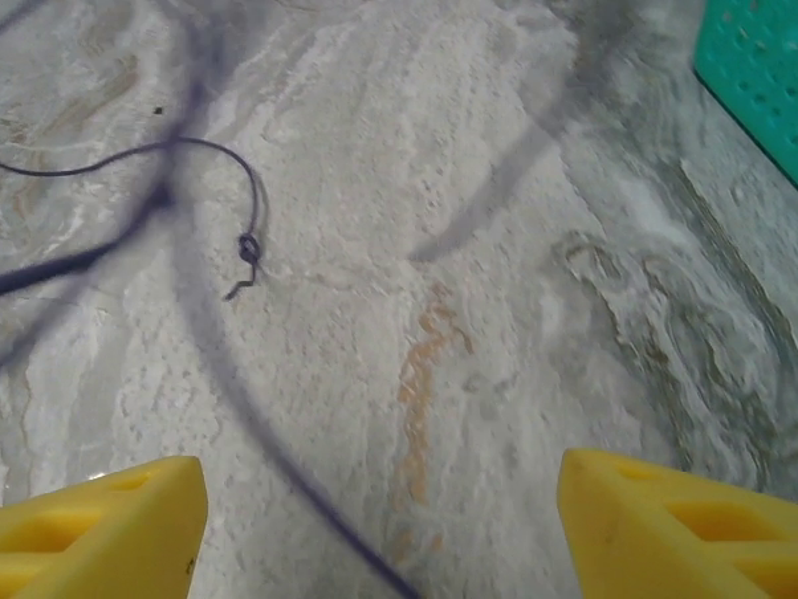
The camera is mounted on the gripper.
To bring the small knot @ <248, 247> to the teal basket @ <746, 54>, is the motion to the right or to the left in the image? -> right
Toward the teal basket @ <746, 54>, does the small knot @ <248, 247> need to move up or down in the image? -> up
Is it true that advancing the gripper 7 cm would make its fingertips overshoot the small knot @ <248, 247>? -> no
